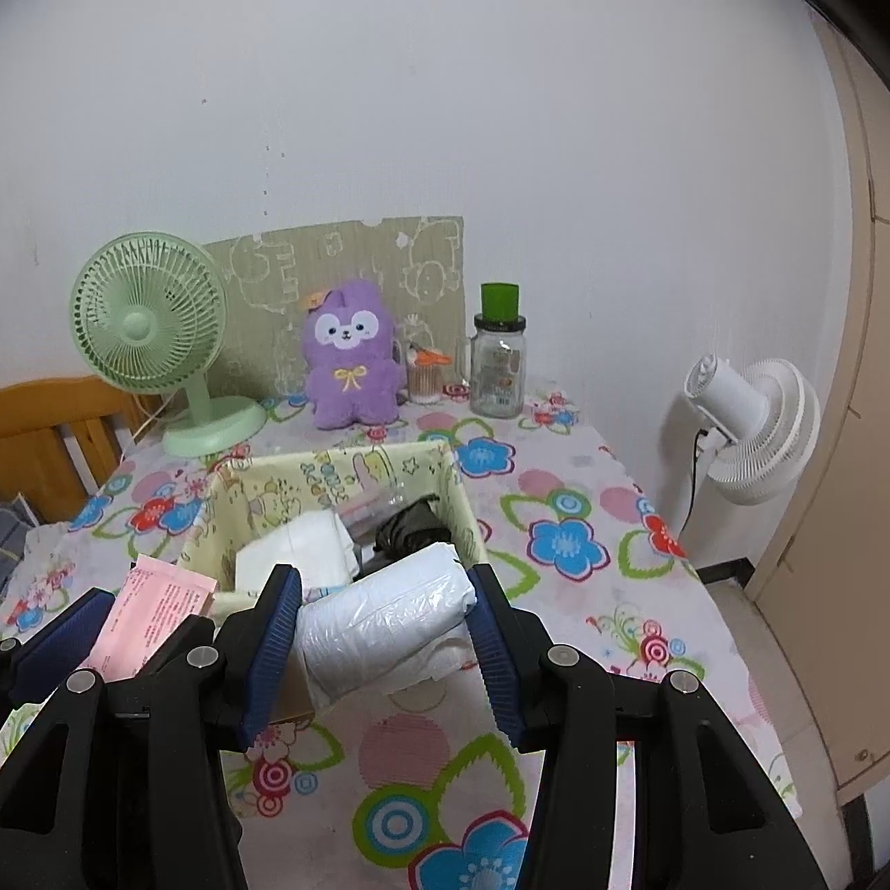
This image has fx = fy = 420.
Question: When rendering a z-buffer whose values increase with distance from the camera, which has the smaller value, the purple plush toy at column 357, row 381 or the white roll at column 391, row 632?
Answer: the white roll

Question: To slide the box at column 254, row 496 to the nearest side edge of the photo, which way should it move, left or right?
Answer: left

Question: If the purple plush toy at column 357, row 381 were packed so it is in the same image column as the pink packet at column 159, row 594, would that mean pushing it right?
Answer: no

Question: To help someone find the pink packet at column 159, row 594, should I tell them to look left of the purple plush toy at column 357, row 381 in the image?
Answer: yes

Question: Which of the purple plush toy at column 357, row 381 or the white roll at column 391, row 632 would throw a shadow covering more area if both stood equally far from a single light?
Answer: the purple plush toy

Question: If detections are sorted by top-left-origin y in descending order, which comes first, the purple plush toy at column 357, row 381 or the pink packet at column 159, row 594?
Answer: the pink packet

